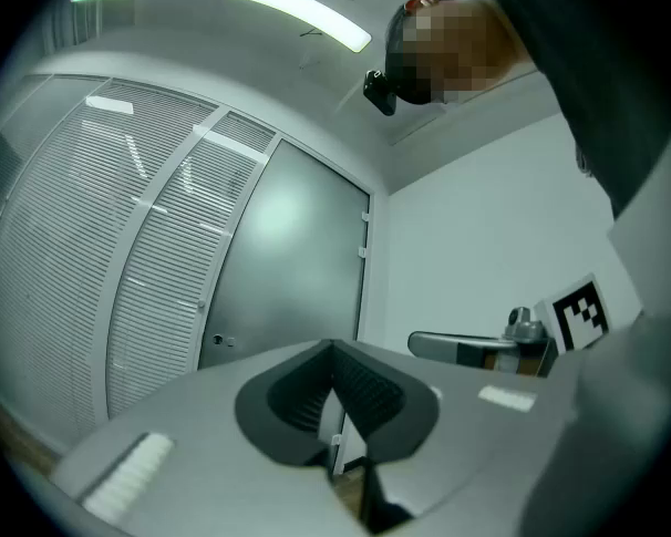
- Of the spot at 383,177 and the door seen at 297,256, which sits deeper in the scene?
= spot at 383,177
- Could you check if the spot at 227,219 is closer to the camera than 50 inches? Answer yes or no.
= Yes.
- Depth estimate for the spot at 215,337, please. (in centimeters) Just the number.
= 58.8
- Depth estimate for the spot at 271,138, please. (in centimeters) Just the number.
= 88.9
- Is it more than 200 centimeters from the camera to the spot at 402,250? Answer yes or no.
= No.
